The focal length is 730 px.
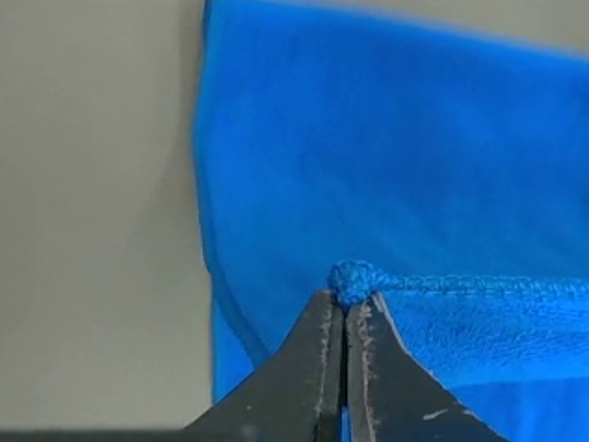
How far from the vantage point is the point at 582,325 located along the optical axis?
172mm

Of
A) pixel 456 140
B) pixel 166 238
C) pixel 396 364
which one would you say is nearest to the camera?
pixel 396 364

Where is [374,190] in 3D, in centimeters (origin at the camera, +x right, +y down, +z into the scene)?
(4.0, -1.5, 35.7)

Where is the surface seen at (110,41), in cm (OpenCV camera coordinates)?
(-8.1, -7.9, 32.5)

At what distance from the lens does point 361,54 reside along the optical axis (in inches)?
14.29

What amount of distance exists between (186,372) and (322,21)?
0.179 m

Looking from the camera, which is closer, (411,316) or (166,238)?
(411,316)

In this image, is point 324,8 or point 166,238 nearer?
point 166,238

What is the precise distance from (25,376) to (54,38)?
0.142 m

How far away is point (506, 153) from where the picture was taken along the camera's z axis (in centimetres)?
38.6

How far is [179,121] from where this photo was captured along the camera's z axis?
0.331 meters

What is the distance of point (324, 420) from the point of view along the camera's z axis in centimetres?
8.2

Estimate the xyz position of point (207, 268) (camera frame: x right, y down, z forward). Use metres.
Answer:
(-0.038, 0.021, 0.326)

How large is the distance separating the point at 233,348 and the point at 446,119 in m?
0.161

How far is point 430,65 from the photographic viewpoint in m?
0.375

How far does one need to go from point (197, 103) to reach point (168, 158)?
1.17 inches

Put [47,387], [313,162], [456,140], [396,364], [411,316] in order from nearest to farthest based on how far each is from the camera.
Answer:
[396,364] → [411,316] → [47,387] → [313,162] → [456,140]

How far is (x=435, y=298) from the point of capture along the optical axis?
0.500 ft

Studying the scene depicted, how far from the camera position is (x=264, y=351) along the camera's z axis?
32.8 cm

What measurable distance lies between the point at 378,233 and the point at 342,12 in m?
0.112

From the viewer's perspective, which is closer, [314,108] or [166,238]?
[166,238]

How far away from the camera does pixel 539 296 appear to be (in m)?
0.163

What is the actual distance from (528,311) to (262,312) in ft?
0.590
